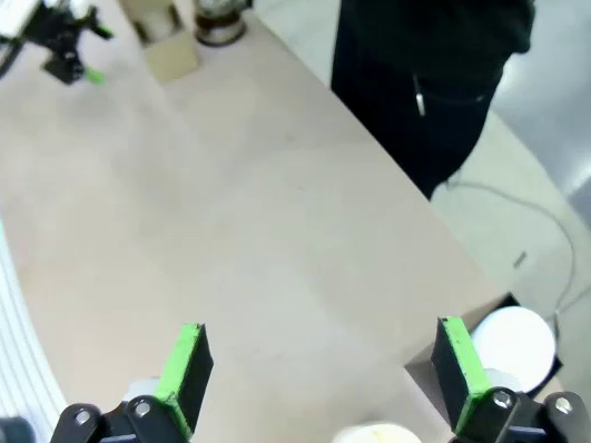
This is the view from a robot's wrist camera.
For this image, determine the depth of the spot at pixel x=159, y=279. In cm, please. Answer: 53.8 cm
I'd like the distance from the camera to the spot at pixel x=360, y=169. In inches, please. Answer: 23.7 in
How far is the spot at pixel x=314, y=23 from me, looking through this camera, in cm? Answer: 203.8 cm
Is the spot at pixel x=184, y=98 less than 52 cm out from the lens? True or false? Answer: false
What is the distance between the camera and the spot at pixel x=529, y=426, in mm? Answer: 79 mm
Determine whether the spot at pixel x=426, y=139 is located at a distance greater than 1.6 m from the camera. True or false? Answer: false
